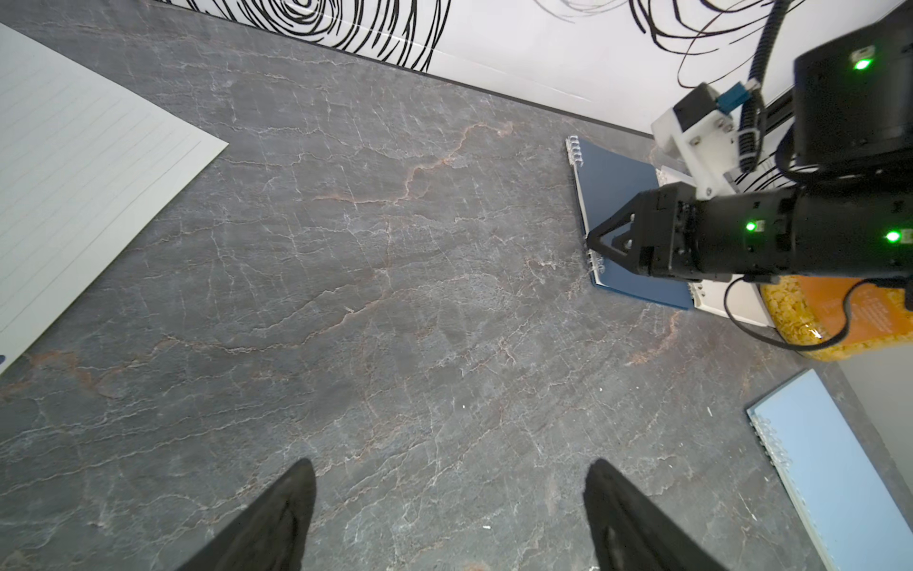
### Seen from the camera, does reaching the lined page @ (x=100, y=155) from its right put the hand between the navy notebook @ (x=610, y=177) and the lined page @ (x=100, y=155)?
yes

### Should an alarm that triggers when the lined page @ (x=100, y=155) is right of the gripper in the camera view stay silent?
yes

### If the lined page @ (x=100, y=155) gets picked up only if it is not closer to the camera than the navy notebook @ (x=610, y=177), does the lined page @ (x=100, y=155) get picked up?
no

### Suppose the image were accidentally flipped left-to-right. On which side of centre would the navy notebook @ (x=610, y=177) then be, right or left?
left

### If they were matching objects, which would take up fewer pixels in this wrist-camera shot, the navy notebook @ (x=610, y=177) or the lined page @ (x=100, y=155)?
the navy notebook

